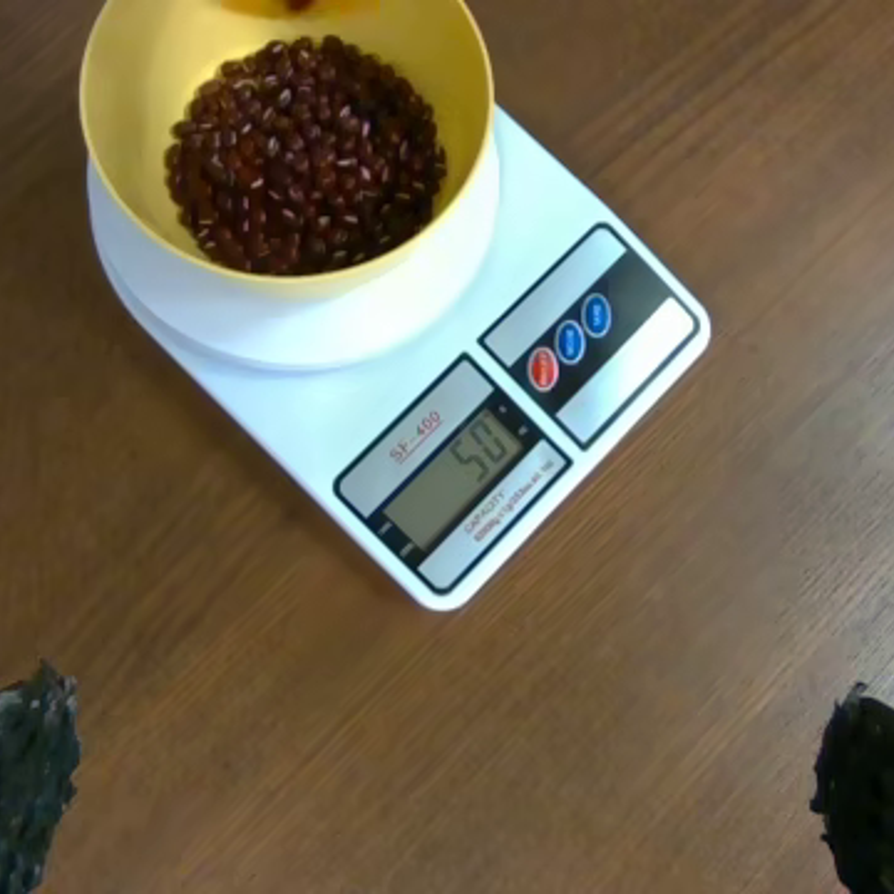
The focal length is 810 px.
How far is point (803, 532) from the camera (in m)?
0.309
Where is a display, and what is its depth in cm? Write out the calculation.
Location: (478, 455)
Opposite edges: (404, 530), (505, 427)
Size in pixels = √((505 - 404)² + (530 - 427)²) = 144 px
Actual size ≈ 5.1 cm
Depth = focal length × actual size / size in pixels = 810 × 5.1 / 144 = 28.7 cm
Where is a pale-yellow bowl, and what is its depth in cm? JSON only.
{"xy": [165, 40], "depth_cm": 25.5}
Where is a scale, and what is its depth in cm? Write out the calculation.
Location: (440, 393)
Opposite edges: (240, 423), (528, 135)
Size in pixels = √((528 - 240)² + (423 - 135)²) = 407 px
Actual size ≈ 15.1 cm
Depth = focal length × actual size / size in pixels = 810 × 15.1 / 407 = 30.1 cm
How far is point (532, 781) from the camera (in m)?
0.286
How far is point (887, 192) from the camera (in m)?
0.336
